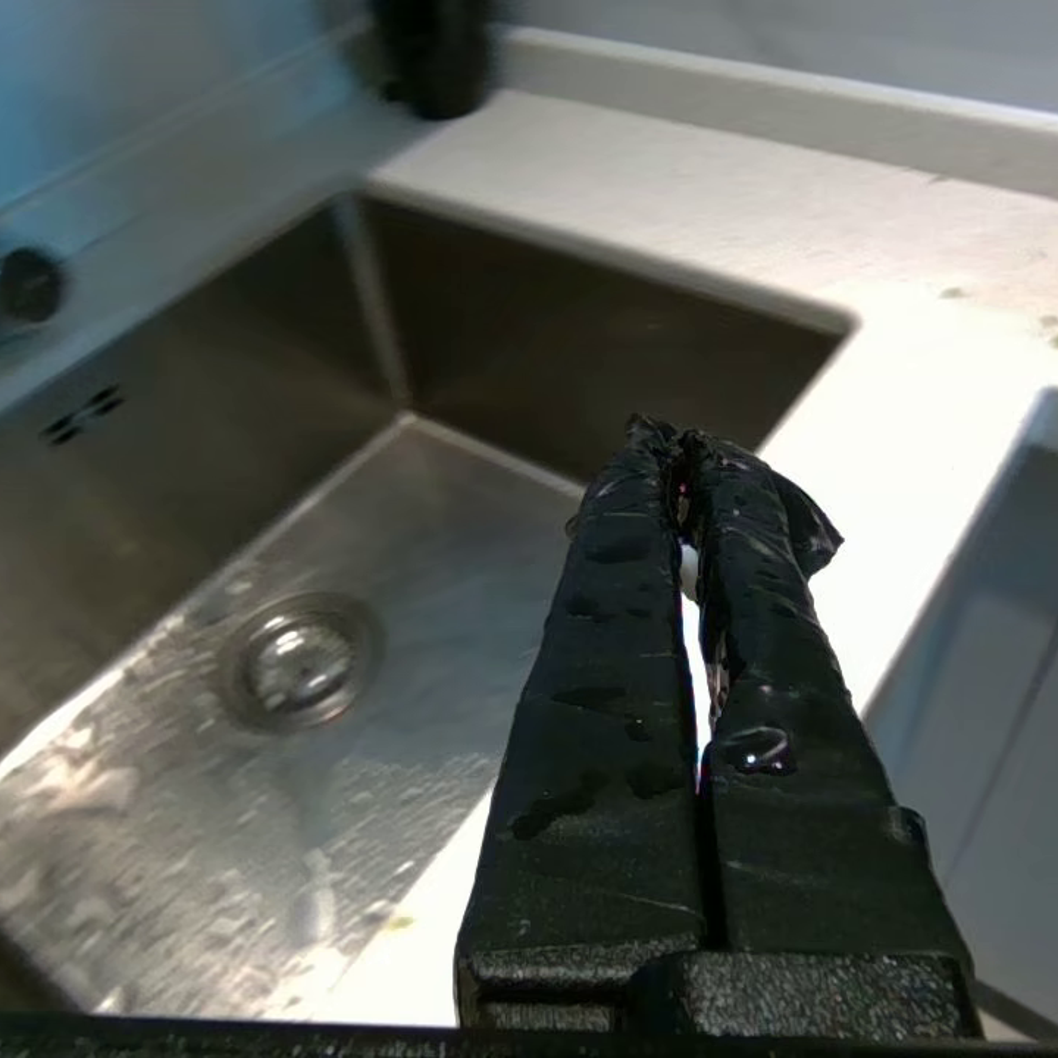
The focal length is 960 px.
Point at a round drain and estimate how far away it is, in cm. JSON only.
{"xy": [300, 651], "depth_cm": 67.9}
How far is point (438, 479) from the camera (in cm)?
78.0
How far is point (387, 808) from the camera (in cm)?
59.4
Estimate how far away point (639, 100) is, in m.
0.708
